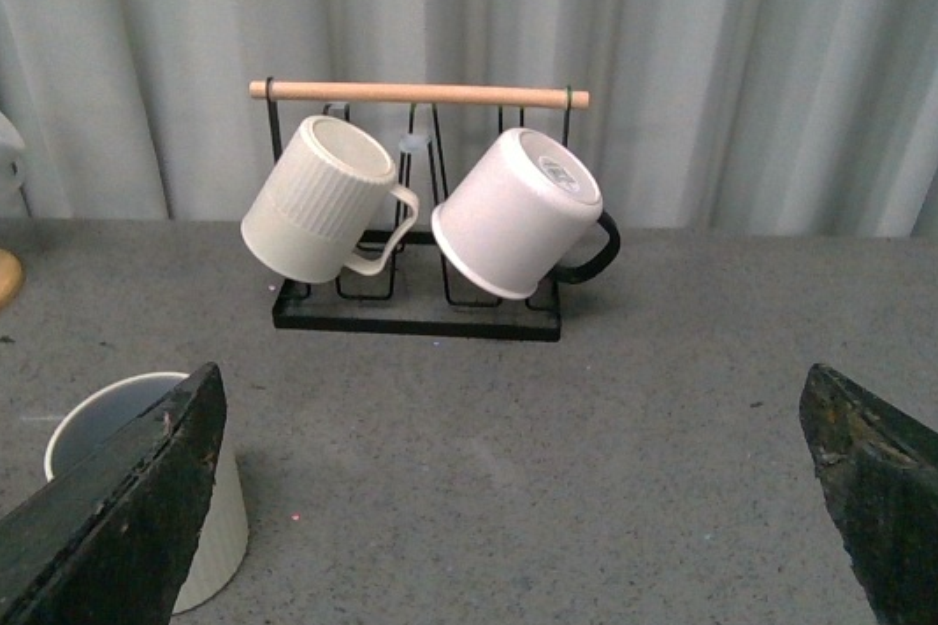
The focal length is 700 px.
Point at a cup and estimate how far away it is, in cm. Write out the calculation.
Pixel: (529, 199)
Opposite edges: (472, 282), (585, 169)
Span in the image = √((585 - 472)² + (282 - 169)²) = 160 px
Physical span ≈ 11.1 cm
Distance from the camera = focal length · physical span / span in the image = 700 · 11.1 / 160 = 48.6 cm
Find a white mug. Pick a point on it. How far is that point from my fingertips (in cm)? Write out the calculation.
Where the fingertips would meet: at (496, 381), depth ≈ 10.0 cm
White mug: at (332, 176), depth ≈ 46.0 cm
Ahead = object depth - fingertip depth = 46.0 - 10.0 = 36.0 cm
Right of the fingertips ≈ -7.9 cm
Down from the fingertips ≈ -5.4 cm
Straight-line distance = √(ahead² + right² + down²) = √(36.0² + (-7.9)² + (-5.4)²) = 37.3 cm
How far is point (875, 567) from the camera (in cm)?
8.4
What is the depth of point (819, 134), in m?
0.638
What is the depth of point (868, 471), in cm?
8.4
